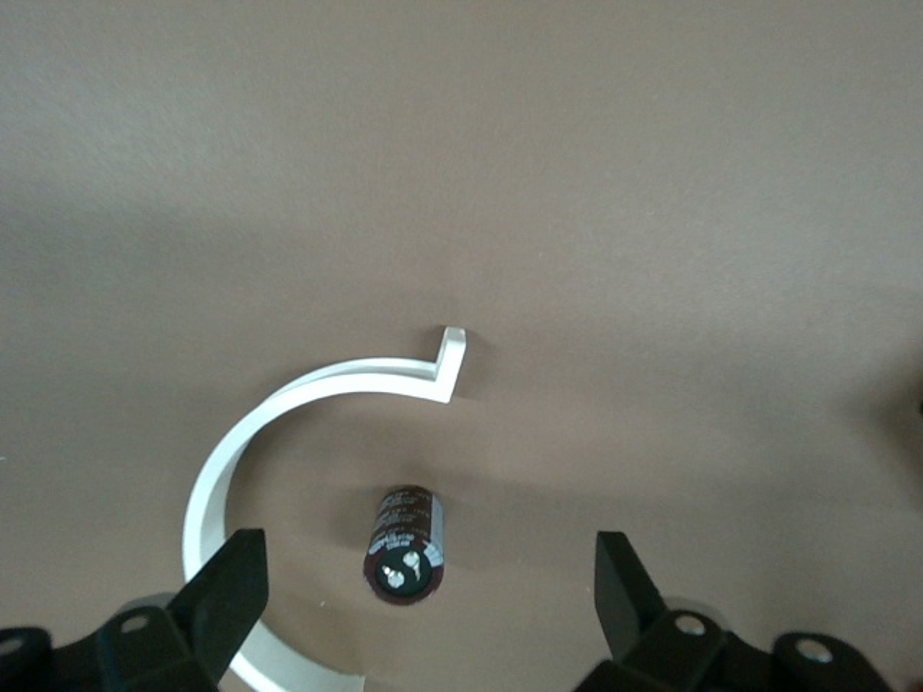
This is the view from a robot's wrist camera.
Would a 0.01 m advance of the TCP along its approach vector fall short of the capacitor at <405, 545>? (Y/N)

Y

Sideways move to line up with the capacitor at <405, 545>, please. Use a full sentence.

The lateral offset of the capacitor at <405, 545> from the gripper fingertips is 0.011 m to the left.

